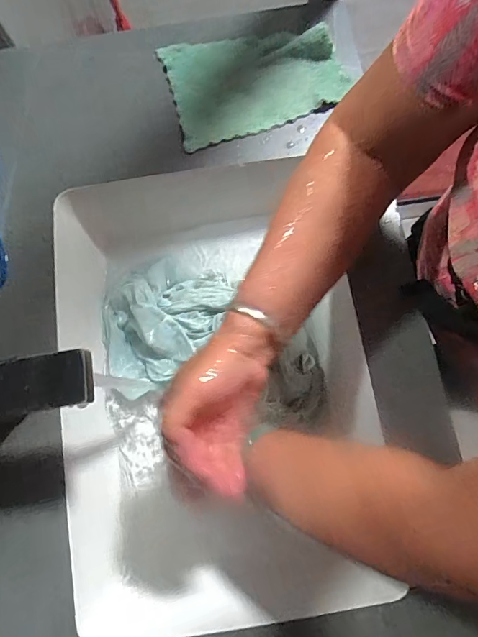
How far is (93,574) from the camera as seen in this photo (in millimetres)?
458

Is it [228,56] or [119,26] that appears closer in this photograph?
[228,56]

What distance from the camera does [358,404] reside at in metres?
0.477

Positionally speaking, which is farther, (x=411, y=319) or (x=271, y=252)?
(x=411, y=319)

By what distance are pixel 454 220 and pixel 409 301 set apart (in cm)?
12.1

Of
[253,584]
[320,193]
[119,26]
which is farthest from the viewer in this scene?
[119,26]

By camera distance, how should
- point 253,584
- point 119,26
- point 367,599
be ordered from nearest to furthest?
point 367,599 < point 253,584 < point 119,26

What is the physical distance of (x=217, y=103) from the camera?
502mm

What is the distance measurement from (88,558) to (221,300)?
1.114 ft

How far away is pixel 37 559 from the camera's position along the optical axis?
1.373 feet

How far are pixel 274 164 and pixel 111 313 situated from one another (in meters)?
0.287

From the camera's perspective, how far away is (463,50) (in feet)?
0.816

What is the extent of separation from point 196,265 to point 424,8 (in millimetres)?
385

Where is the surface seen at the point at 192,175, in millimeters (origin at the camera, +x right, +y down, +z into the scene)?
(-57, -177, 505)

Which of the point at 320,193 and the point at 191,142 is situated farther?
the point at 191,142

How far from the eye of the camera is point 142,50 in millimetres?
525

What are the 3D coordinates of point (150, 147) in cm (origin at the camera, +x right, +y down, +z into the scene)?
(-10.9, -21.1, 50.5)

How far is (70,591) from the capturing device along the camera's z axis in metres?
0.423

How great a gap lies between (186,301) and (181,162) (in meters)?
0.174

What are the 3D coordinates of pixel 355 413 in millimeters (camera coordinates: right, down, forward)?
(137, 112, 480)

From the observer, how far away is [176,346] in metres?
0.532

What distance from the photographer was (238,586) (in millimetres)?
446

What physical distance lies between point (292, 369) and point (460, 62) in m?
0.340
